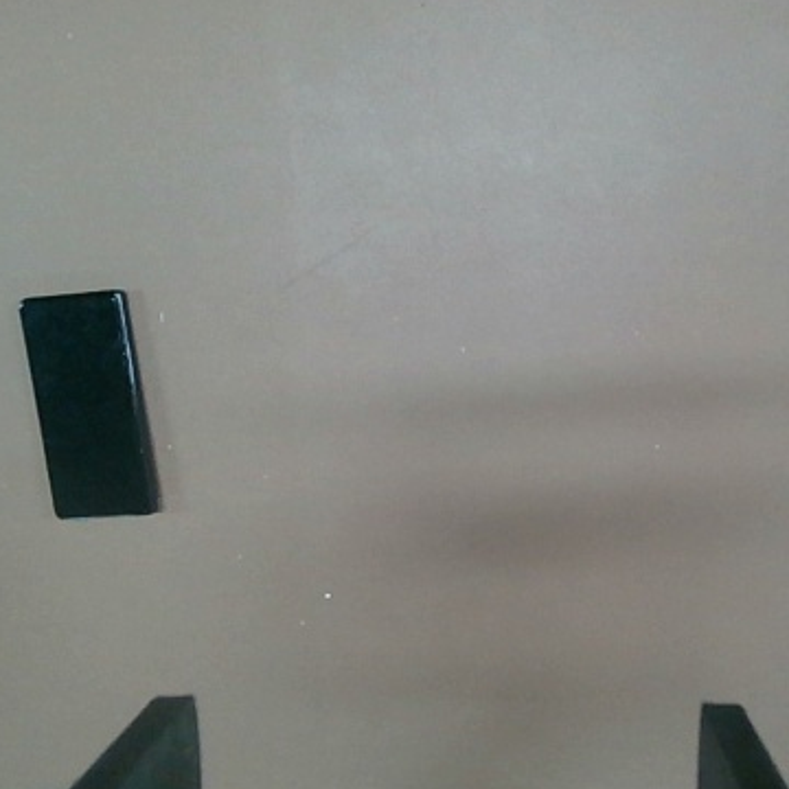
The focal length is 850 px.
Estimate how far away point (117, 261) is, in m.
0.574
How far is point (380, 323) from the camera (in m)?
0.577
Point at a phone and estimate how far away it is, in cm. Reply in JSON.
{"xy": [86, 386], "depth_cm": 58.5}
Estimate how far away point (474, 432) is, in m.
0.590
